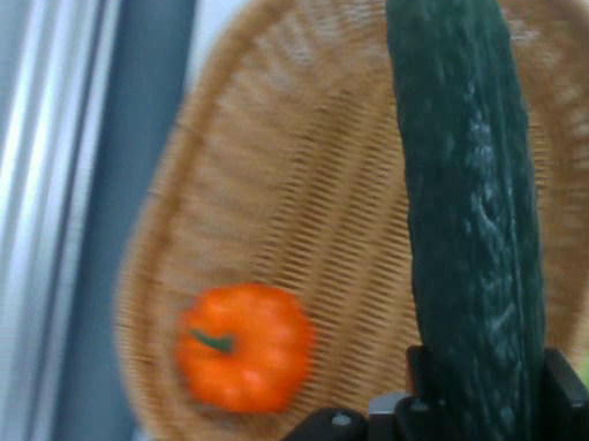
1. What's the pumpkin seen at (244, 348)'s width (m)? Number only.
0.082
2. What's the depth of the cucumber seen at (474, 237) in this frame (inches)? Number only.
6.0
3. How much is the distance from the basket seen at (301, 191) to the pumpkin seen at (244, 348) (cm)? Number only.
11.9
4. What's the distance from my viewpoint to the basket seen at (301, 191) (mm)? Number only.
476
